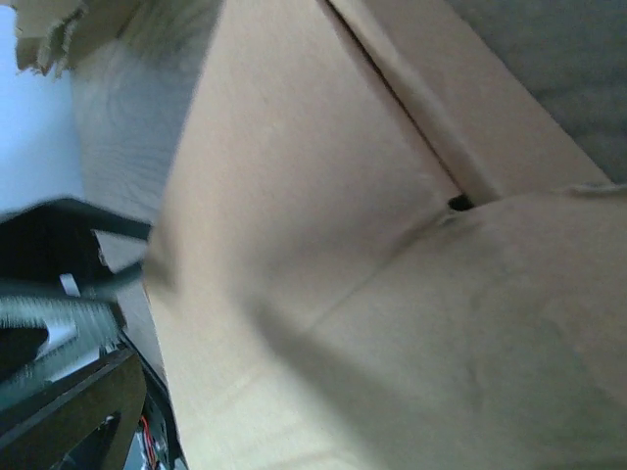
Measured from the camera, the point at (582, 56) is 0.086 m away.
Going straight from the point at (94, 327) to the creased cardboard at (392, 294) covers 0.125 m.
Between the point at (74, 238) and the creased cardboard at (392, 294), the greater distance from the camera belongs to the point at (74, 238).
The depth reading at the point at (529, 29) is 0.093 m.
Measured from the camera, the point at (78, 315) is 0.142 m away.
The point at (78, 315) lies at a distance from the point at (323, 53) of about 0.130 m.
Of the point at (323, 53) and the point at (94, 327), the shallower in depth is the point at (323, 53).
